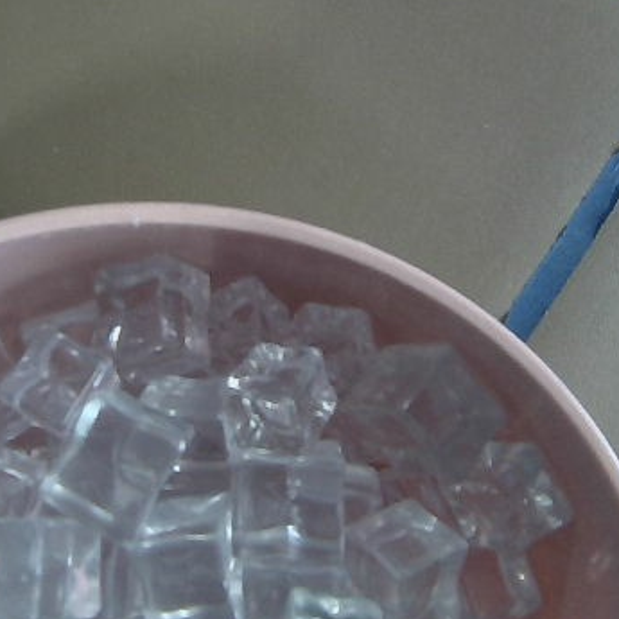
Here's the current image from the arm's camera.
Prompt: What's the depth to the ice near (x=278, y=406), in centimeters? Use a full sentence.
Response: The ice near (x=278, y=406) lies at roughly 18.5 centimeters from the camera.

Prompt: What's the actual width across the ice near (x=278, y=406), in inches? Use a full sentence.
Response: The width across the ice near (x=278, y=406) works out to 0.9 inches.

